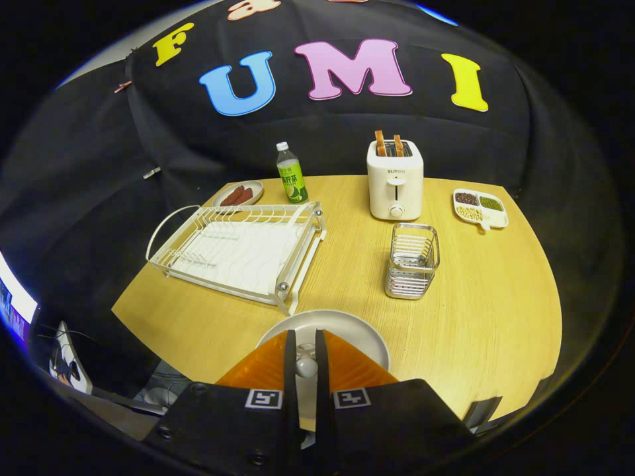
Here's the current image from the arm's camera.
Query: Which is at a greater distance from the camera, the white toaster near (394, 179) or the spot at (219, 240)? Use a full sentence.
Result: Ranking the white toaster near (394, 179) and the spot at (219, 240) by depth, the farther comes out as the spot at (219, 240).
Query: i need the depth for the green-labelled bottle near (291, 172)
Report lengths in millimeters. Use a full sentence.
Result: In this image, the depth of the green-labelled bottle near (291, 172) is roughly 547 mm.
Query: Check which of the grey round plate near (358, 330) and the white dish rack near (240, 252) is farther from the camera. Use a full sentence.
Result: Comparing the white dish rack near (240, 252) and the grey round plate near (358, 330), the more distant object is the white dish rack.
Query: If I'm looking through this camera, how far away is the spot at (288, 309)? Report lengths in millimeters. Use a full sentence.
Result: Along the camera's viewing axis, the spot at (288, 309) is 353 mm out.
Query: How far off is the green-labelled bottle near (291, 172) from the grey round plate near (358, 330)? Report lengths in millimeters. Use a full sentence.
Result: The vector from the grey round plate near (358, 330) to the green-labelled bottle near (291, 172) has a length of 458 mm.
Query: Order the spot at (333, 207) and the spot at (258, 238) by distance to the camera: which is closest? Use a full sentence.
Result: Between the spot at (333, 207) and the spot at (258, 238), the lens is nearest to the spot at (258, 238).
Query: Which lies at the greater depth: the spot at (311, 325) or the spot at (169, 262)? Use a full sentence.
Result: Between the spot at (169, 262) and the spot at (311, 325), the one that lies farther from the camera is the spot at (169, 262).
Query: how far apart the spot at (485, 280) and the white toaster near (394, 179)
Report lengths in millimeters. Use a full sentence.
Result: Measured in 3D, the distance from the spot at (485, 280) to the white toaster near (394, 179) is 291 mm.
